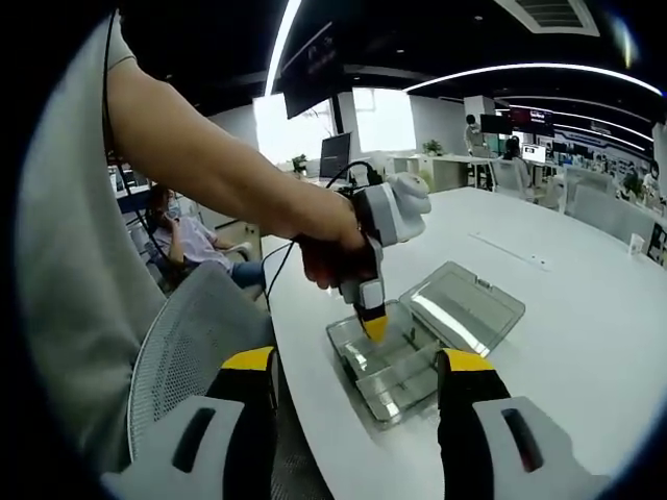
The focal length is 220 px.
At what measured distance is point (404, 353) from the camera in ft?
0.94

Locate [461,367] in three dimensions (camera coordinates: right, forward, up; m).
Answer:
(0.050, 0.081, -0.052)

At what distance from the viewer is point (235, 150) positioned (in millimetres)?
153

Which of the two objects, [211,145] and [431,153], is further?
[431,153]

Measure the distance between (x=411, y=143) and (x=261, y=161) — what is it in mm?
5395

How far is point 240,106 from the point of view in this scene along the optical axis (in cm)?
320.3

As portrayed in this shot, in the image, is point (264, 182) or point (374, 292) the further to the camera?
point (374, 292)

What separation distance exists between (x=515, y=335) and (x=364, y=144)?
4822 millimetres

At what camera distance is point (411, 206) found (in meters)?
0.21

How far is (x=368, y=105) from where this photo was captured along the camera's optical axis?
4.08 m

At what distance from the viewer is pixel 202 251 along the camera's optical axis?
3.461ft

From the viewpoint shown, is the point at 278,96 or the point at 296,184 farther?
the point at 278,96

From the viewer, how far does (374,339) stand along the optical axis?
0.26 m

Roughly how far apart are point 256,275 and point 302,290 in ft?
2.74

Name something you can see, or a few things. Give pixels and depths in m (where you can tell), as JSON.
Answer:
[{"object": "wide tabletop", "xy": [584, 302]}, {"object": "box", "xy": [401, 388], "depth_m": 0.236}, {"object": "grey mesh chair", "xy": [193, 349]}, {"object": "open lid", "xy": [464, 305], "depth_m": 0.283}, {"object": "seated person", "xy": [182, 238], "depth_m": 0.964}]

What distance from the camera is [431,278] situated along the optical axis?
13.65 inches

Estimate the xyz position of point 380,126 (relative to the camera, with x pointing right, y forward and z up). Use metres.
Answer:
(0.684, 4.339, 2.853)

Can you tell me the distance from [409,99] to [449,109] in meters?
1.32
